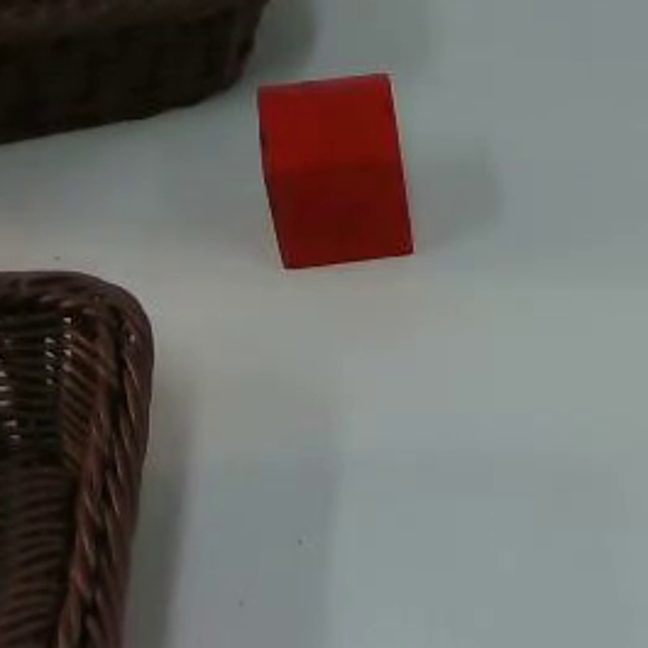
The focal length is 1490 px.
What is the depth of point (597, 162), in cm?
58.8
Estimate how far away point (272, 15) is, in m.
0.662
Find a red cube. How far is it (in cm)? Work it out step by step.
Location: (328, 130)
Edges: (322, 82), (345, 259)
Span in the image = √((345 − 322)² + (259 − 82)²) = 178 px
Physical span ≈ 6.5 cm
Distance from the camera = focal length × physical span / span in the image = 1490 × 6.5 / 178 = 54.4 cm
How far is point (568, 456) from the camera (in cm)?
49.4
